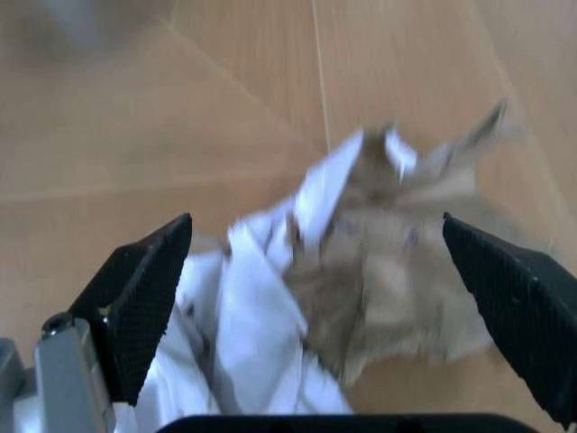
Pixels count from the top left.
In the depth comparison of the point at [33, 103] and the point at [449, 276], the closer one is the point at [449, 276].
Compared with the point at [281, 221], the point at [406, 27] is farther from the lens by 7.9 cm.
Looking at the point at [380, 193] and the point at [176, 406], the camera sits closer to the point at [176, 406].
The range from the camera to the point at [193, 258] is 19.4 cm.
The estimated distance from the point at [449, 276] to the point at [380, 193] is 5.9 cm.
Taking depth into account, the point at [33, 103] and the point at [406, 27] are 36.4 cm apart.
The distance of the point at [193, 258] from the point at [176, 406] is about 6.7 cm.
